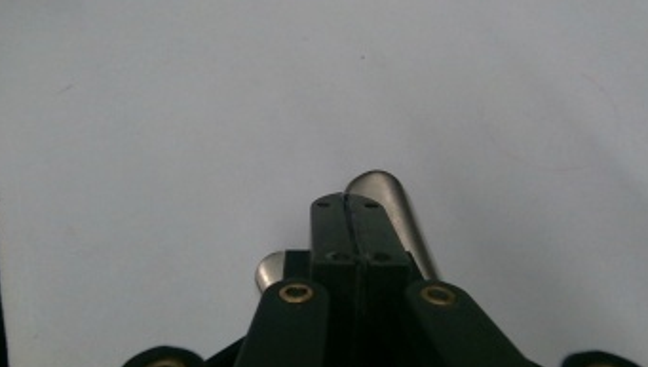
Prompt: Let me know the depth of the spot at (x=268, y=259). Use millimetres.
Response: ~110 millimetres

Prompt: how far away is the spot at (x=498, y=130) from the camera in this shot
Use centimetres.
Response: ~12.6 centimetres

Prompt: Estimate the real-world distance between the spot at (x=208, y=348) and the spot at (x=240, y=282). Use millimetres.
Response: ~18 millimetres

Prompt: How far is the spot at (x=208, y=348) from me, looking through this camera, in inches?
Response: ~4.0 inches

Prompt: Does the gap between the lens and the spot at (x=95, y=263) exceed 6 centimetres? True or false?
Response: True

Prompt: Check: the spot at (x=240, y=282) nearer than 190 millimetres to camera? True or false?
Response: True

